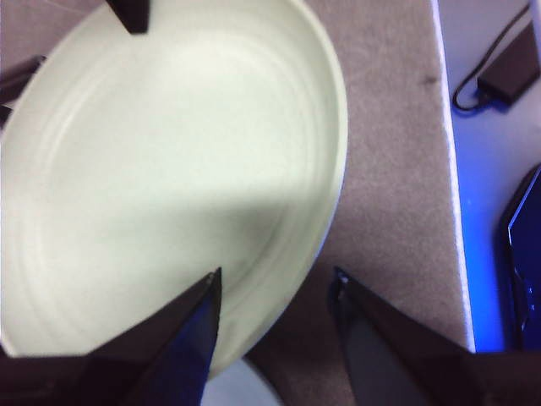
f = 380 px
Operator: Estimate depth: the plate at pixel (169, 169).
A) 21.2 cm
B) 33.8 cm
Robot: A)
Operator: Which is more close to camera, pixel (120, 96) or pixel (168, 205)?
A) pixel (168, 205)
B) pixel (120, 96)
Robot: A)
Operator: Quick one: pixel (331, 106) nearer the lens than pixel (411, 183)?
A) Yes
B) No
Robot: A)
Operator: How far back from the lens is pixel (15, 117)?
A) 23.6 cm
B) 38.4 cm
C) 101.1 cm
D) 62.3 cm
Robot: A)
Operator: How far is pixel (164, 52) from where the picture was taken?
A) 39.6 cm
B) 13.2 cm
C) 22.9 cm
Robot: C)
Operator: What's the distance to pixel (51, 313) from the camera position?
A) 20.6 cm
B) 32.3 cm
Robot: A)
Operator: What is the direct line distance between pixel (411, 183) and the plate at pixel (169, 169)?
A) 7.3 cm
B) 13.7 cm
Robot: B)
